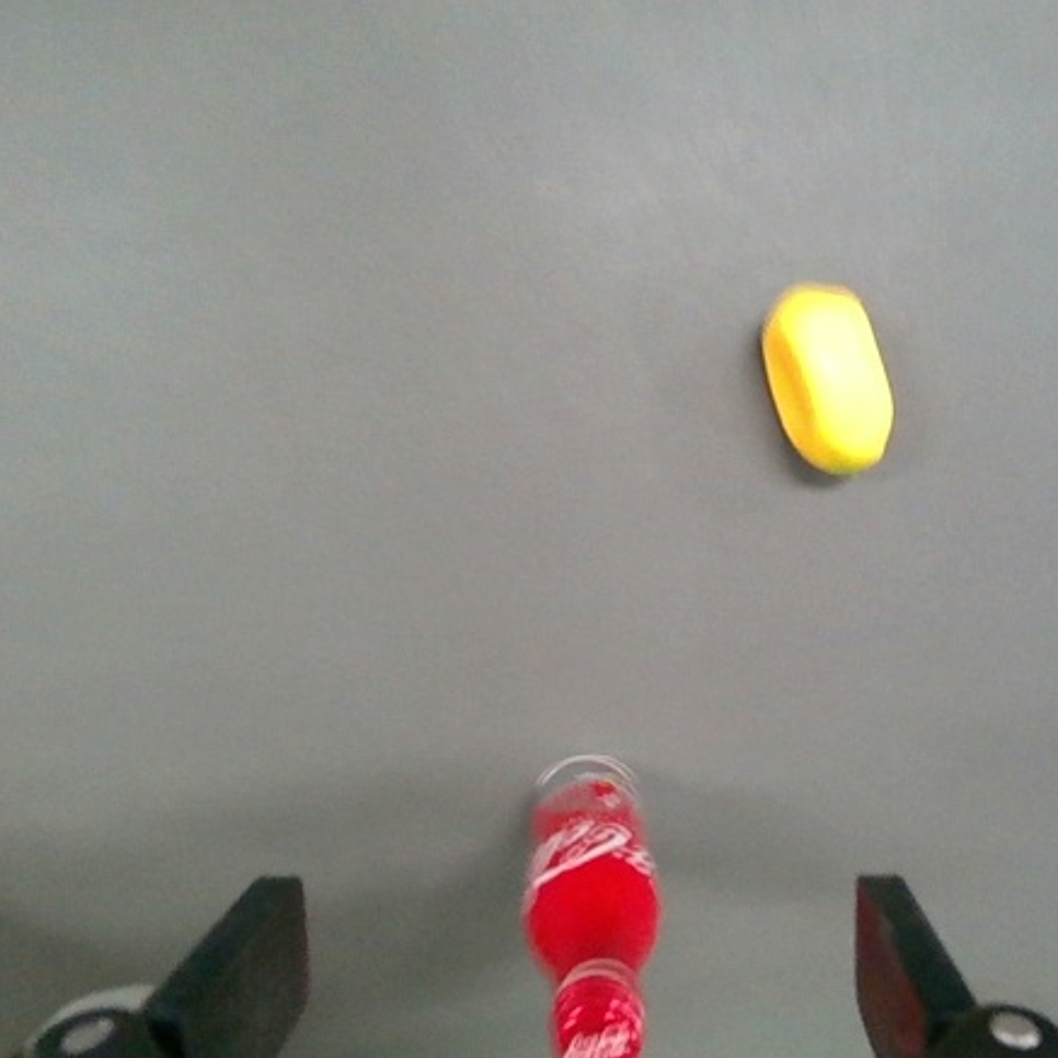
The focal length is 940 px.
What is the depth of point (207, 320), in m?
0.422
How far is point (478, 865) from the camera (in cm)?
46.6
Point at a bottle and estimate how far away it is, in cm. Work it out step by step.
Location: (594, 894)
Endpoints: (524, 918), (659, 918)
Span in pixels = 659 - 524 = 135 px
Actual span ≈ 5.0 cm
Distance from the camera = focal length * actual span / span in pixels = 940 * 5.0 / 135 = 34.8 cm
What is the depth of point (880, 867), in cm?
48.5
